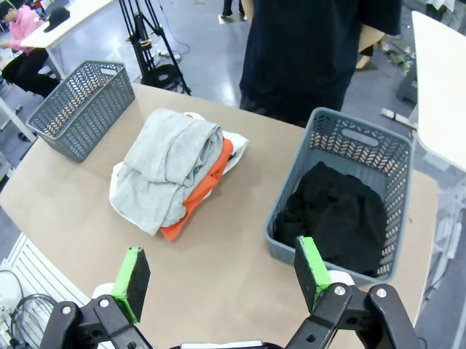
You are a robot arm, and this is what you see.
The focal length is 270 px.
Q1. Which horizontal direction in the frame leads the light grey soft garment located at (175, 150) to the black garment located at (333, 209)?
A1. right

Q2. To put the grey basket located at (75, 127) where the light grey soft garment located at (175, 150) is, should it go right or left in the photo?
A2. right

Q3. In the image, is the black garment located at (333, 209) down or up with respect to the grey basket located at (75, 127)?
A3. down

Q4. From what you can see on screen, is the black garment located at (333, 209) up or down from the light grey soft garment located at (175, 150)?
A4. down

